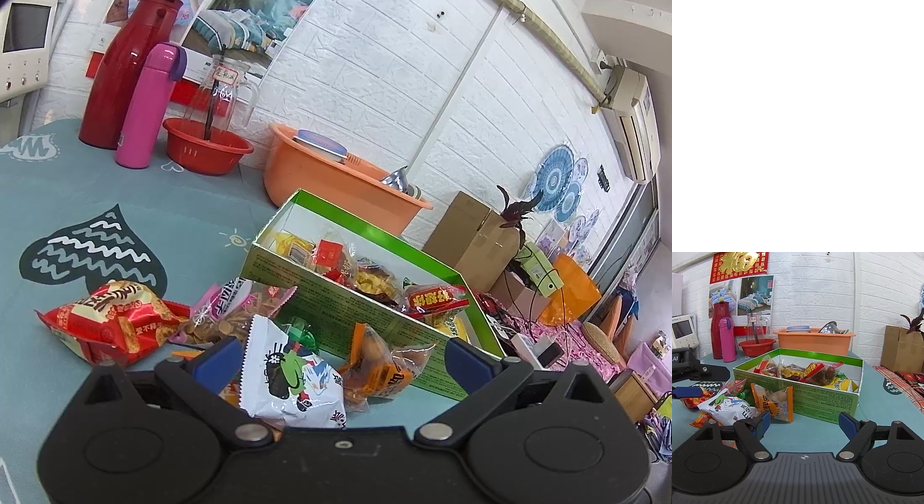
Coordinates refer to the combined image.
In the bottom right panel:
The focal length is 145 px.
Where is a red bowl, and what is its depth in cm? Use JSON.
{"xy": [757, 345], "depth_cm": 57.9}
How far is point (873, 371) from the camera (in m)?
0.481
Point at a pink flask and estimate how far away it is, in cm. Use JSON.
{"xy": [727, 339], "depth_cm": 52.7}
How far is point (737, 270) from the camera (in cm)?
55.5
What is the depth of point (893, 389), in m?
0.354
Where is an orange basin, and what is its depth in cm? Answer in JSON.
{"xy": [814, 341], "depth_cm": 49.8}
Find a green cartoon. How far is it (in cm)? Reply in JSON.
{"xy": [731, 409], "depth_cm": 20.9}
